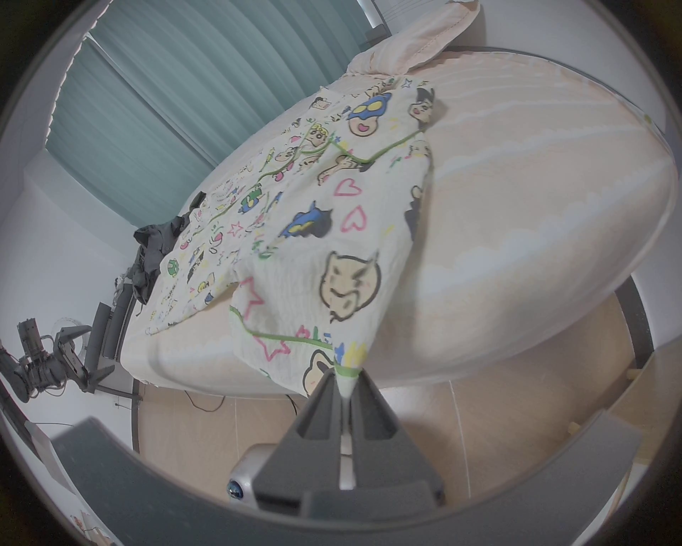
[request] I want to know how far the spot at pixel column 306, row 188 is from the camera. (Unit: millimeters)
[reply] 166
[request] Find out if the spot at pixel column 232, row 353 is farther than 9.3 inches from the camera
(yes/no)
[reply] no
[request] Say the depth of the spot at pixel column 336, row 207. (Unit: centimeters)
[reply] 13.5
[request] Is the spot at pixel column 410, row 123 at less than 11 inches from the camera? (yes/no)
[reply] yes
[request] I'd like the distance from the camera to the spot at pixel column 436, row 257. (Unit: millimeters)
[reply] 92
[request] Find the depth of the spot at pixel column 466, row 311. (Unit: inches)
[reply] 3.2
